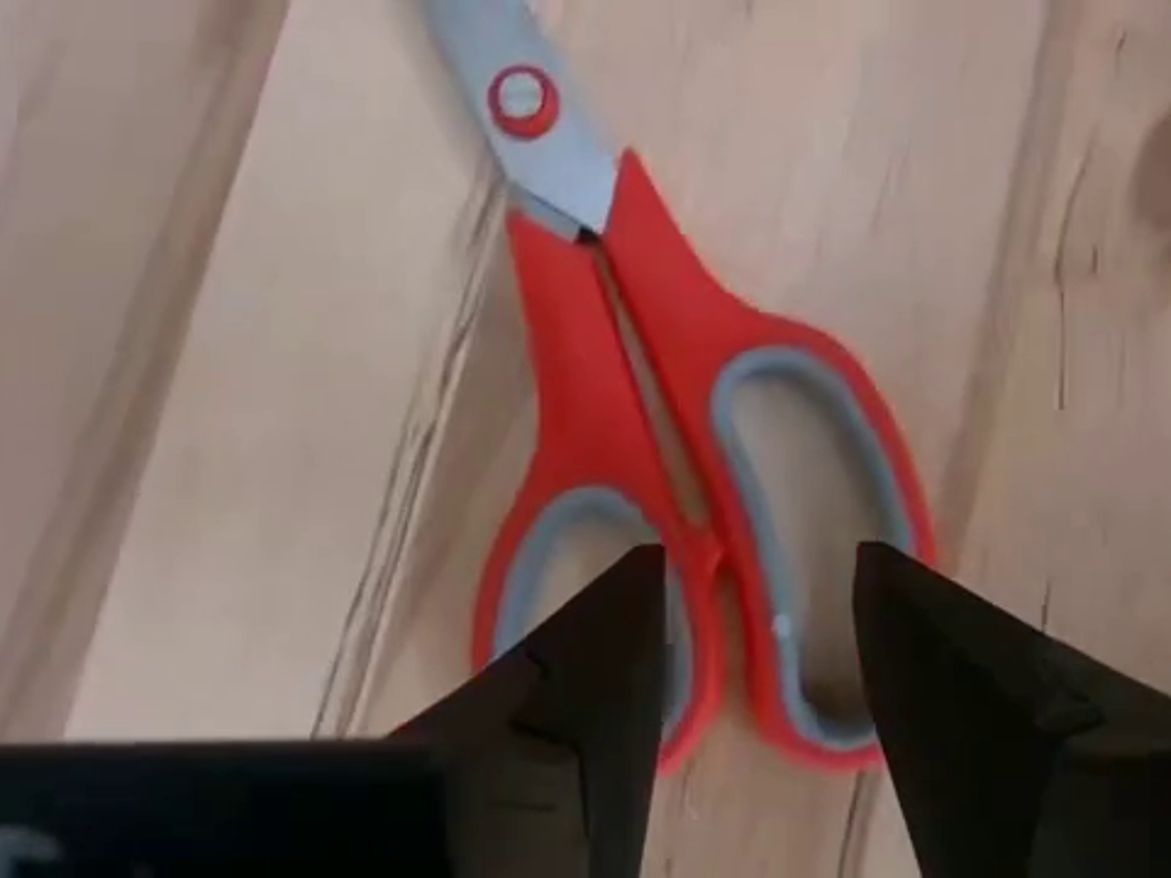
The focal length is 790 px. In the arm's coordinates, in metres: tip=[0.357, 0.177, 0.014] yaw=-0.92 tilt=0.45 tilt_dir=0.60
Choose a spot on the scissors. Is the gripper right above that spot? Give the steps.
Scissors: at (591, 220)
Spot straight below the gripper: (759, 567)
Error right in the image ~ -0.027 m
Error up in the image ~ 0.055 m
Image right, in the arm's axes = (cos(yaw), sin(yaw)) = (cos(-0.92), sin(-0.92)) = (0.606, -0.796)
Image up, in the arm's axes = (-sin(yaw), cos(yaw)) = (0.796, 0.606)
Move = error right * image right + error up * image up = -0.027 * (0.606, -0.796) + 0.055 * (0.796, 0.606) = (0.027, 0.055) m
New position = tip + move = (0.357, 0.177) + (0.027, 0.055) = (0.384, 0.232) m
Length of the move = sqrt(0.027**2 + 0.055**2) = 0.061 m
Lined up (within 0.02 m)? 0.061 >= 0.02, so no
